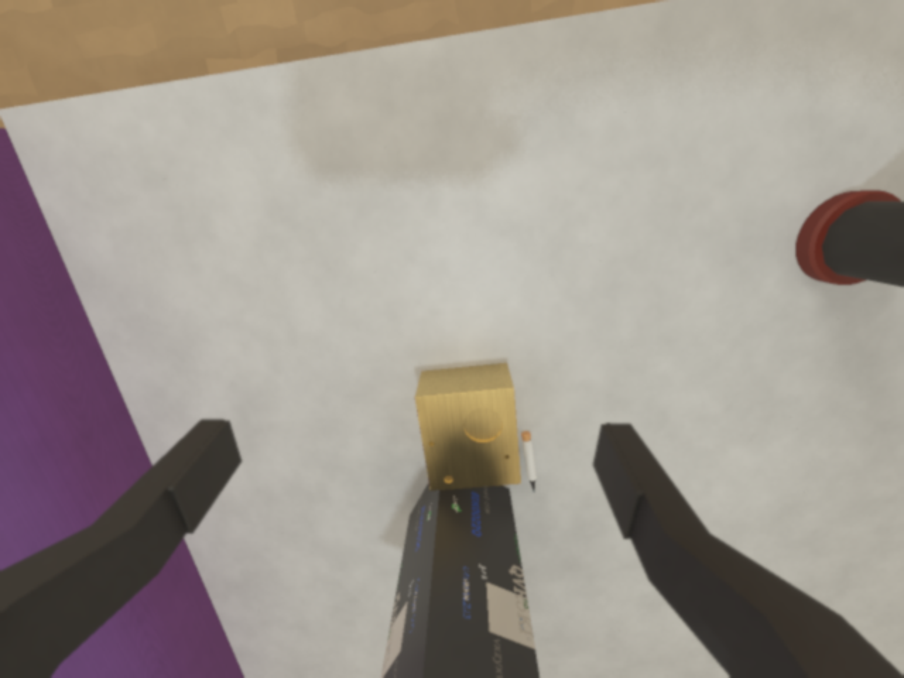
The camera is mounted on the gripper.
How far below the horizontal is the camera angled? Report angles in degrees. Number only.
71

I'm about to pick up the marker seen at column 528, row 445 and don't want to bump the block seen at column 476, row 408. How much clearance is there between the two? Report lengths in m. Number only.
0.009

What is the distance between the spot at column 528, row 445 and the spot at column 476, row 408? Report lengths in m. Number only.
0.117

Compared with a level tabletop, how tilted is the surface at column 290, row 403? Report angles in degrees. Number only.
0

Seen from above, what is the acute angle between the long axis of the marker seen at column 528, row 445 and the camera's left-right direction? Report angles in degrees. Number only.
80

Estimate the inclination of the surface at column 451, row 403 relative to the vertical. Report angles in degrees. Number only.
90

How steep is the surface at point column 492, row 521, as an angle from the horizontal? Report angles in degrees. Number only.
90

